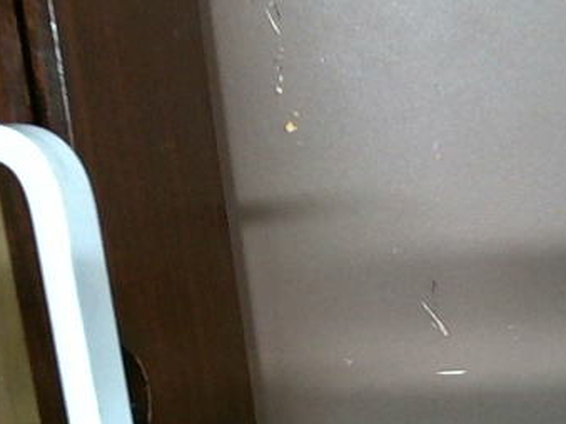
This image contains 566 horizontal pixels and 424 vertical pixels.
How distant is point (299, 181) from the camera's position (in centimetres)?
27.6

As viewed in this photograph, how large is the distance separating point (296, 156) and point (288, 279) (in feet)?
0.18

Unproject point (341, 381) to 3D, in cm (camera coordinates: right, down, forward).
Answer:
(2.6, 7.4, 28.3)

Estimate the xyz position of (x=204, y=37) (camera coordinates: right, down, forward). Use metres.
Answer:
(-0.034, -0.075, 0.280)

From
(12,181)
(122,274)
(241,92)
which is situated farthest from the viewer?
(241,92)

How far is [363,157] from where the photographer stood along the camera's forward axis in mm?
267

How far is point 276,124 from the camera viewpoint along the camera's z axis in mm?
276

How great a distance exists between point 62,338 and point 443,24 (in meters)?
0.19

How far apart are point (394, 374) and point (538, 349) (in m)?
0.06

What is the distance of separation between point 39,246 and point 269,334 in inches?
6.70

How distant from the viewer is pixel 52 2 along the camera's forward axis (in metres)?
0.17

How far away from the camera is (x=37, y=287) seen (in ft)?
0.53

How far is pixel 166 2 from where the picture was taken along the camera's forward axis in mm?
241

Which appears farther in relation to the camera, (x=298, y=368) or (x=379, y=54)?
(x=298, y=368)

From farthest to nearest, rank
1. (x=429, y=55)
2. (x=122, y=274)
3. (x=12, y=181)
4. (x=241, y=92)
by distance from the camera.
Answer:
(x=241, y=92)
(x=429, y=55)
(x=122, y=274)
(x=12, y=181)

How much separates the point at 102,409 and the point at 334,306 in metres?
0.16

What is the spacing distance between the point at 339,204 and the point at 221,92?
71mm

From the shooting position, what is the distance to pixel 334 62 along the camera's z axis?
0.27 m

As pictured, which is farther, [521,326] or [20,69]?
[521,326]

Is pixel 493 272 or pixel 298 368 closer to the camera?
pixel 493 272

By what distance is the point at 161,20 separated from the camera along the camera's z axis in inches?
9.34

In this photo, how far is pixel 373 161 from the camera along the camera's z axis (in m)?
0.27

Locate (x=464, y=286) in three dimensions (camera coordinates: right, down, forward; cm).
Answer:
(7.4, 3.0, 26.2)
